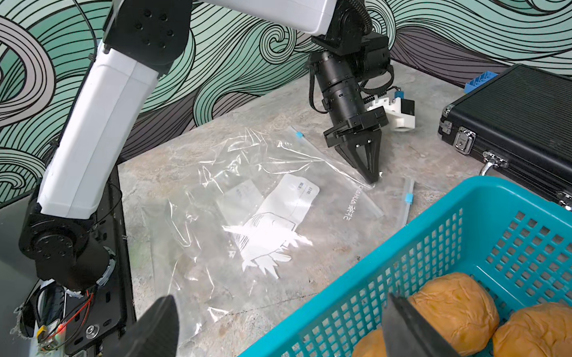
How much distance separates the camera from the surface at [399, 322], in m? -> 0.082 meters from the camera.
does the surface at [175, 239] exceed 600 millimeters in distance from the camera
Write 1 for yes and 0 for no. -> 0
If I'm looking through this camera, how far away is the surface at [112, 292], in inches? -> I'd say 15.6 inches.
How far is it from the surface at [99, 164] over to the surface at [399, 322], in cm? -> About 33.5 centimeters apart.
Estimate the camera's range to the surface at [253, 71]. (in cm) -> About 72.4 centimeters from the camera.
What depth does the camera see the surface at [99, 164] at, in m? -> Approximately 0.305 meters.
